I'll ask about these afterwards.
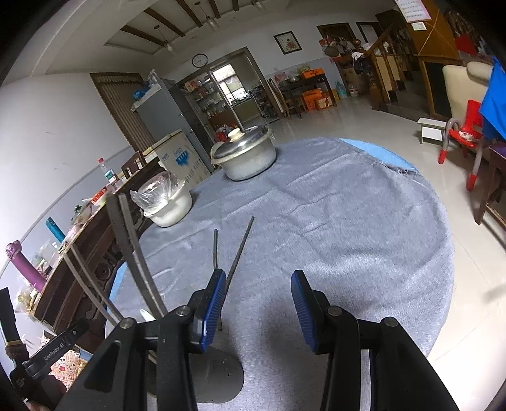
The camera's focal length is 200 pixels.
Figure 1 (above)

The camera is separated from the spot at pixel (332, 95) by 3123 millimeters.
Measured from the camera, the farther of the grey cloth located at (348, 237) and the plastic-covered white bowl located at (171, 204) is the plastic-covered white bowl.
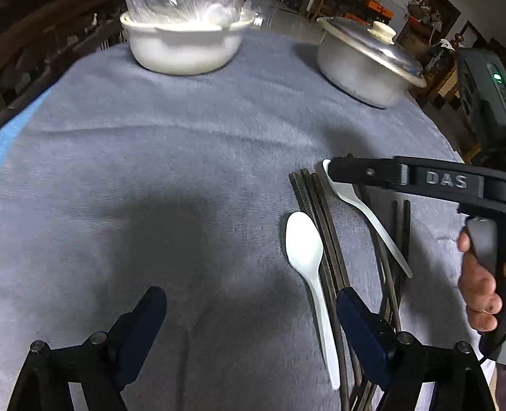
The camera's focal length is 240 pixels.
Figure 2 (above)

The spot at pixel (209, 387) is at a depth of 133 millimeters.
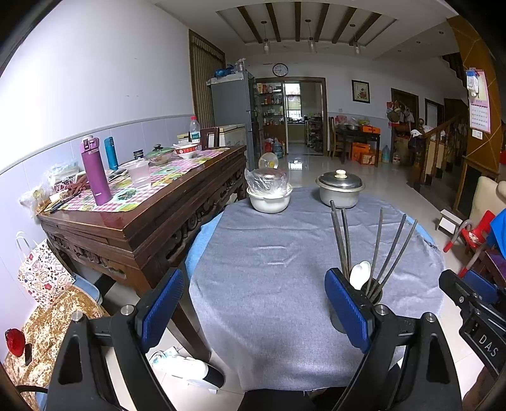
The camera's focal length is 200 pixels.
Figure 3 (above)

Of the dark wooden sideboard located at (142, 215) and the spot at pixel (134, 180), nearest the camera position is the dark wooden sideboard located at (142, 215).
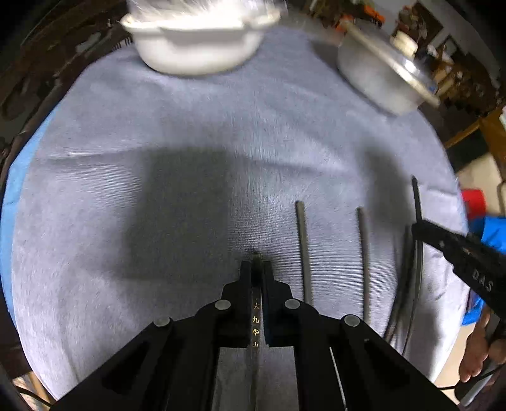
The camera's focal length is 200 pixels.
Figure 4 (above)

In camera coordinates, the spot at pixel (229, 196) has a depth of 139 millimeters.
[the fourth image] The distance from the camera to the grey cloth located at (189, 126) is 147 millimeters.
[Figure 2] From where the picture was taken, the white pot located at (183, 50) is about 222 millimeters away.
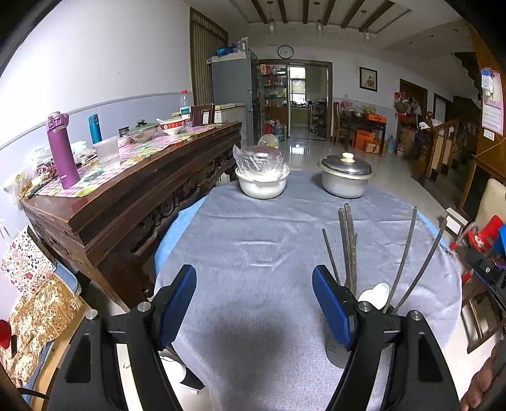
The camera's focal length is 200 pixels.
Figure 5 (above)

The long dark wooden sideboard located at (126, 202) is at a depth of 349 millimeters.
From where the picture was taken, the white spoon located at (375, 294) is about 183 millimeters away.
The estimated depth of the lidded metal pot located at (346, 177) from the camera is 562 millimeters.
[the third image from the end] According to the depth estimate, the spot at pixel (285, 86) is 3945 millimeters from the camera.
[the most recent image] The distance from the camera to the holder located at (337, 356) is 197 millimeters.
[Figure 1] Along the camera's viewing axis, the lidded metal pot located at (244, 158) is 519 millimeters out.
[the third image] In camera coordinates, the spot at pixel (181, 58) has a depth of 1749 millimeters.
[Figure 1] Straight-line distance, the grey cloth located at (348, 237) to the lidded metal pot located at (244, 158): 368 millimeters.
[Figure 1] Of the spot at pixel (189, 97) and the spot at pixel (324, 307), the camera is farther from the spot at pixel (189, 97).
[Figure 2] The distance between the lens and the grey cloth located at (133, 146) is 219 millimeters.
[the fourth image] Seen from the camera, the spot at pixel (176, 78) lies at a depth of 159 millimeters.
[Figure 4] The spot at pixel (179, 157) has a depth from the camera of 138 millimeters.
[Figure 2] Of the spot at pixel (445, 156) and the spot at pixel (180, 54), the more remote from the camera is the spot at pixel (445, 156).
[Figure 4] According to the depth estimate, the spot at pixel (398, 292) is 150 millimeters from the camera.
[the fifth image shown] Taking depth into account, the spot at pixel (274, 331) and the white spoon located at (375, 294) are 168 millimeters apart.
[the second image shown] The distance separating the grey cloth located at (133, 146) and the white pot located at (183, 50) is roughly 126 millimeters.
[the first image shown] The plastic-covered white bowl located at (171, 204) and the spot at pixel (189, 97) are 3944 millimeters apart.
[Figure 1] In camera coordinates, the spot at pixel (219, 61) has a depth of 3182 millimeters.
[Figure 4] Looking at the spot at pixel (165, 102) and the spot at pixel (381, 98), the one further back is the spot at pixel (381, 98).
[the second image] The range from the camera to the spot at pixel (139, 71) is 290 millimeters.
